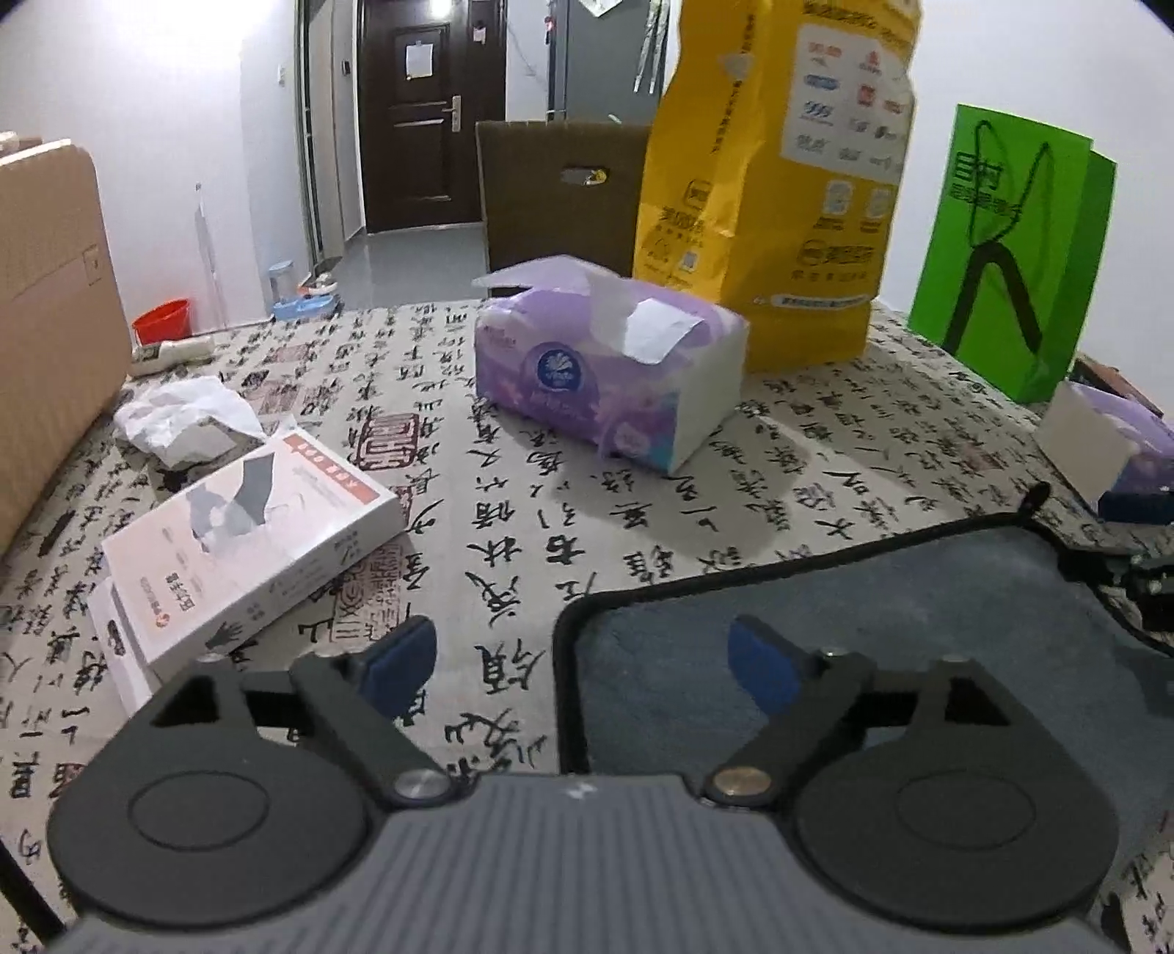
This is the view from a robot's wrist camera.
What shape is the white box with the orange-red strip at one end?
It is a flat rectangular box.
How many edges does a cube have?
Twelve edges
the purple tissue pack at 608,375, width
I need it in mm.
Approximately 88 mm.
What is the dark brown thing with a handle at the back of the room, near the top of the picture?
It is a closed door.
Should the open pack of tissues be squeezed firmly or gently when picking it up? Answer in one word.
Gently
